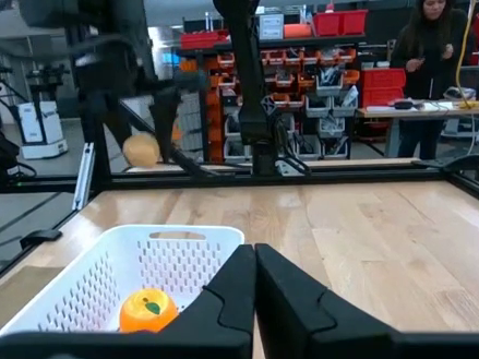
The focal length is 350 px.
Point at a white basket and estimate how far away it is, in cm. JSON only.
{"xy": [134, 260], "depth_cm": 38.6}
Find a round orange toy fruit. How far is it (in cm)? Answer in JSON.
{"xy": [148, 309], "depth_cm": 30.2}
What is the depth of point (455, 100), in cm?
229.1
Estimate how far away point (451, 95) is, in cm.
243.8
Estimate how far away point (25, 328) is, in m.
0.246
